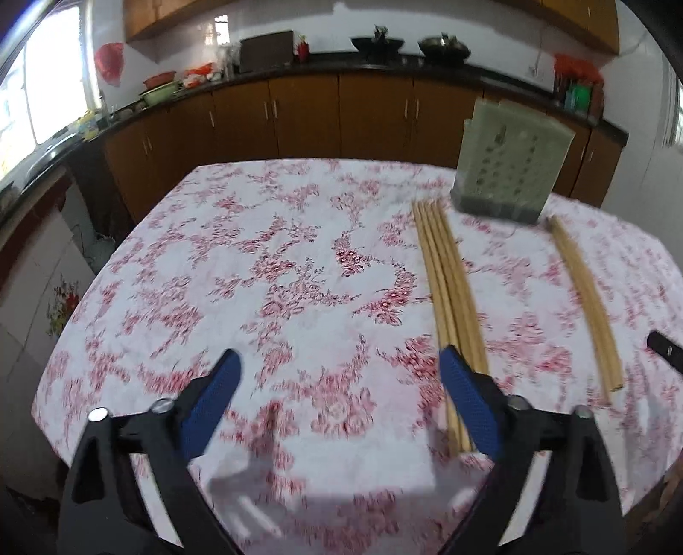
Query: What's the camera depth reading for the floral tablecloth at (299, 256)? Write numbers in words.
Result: twenty-four centimetres
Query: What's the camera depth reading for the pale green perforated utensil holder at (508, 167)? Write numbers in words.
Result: twenty-three centimetres
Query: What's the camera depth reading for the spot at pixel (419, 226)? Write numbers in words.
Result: twenty-seven centimetres
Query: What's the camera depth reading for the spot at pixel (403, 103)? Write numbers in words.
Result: one hundred nine centimetres
